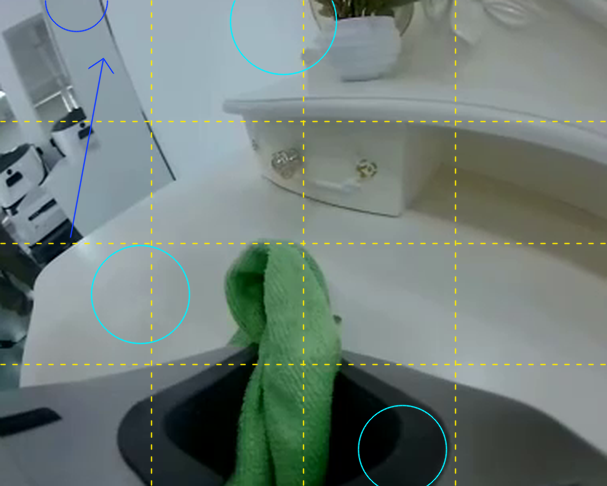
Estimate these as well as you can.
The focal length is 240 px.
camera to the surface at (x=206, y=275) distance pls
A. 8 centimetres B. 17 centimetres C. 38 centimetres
B.
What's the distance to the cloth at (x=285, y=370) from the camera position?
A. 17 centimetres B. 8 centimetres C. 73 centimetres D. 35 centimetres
B.
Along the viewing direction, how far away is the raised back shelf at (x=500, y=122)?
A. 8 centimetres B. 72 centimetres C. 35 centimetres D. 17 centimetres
A.
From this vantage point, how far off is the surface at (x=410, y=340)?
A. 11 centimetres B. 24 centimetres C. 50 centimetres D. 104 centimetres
A.
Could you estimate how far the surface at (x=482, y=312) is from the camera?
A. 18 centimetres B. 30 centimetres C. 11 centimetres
C.
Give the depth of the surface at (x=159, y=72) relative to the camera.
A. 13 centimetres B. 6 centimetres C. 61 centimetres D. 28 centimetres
C.
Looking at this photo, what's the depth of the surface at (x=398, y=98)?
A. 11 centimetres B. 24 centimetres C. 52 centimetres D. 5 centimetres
A.
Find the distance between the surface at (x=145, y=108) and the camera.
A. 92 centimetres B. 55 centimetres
A.
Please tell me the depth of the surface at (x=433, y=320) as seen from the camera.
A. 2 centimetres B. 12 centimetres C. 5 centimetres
B.
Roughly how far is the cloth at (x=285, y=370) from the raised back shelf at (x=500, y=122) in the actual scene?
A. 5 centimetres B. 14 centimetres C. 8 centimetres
B.
